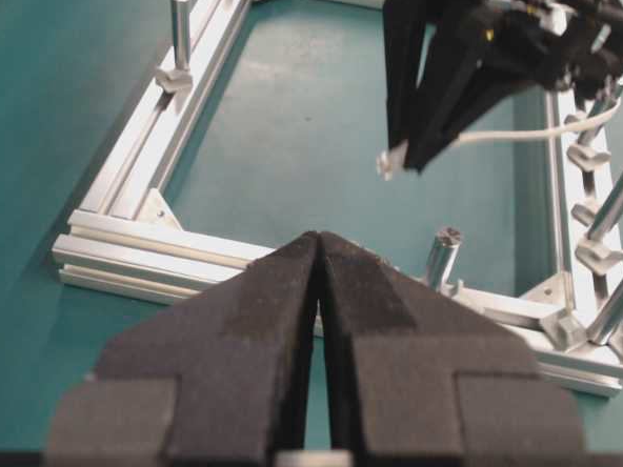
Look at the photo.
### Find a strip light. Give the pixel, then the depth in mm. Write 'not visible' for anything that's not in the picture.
not visible

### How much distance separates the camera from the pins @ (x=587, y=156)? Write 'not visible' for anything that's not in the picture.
~424 mm

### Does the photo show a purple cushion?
nope

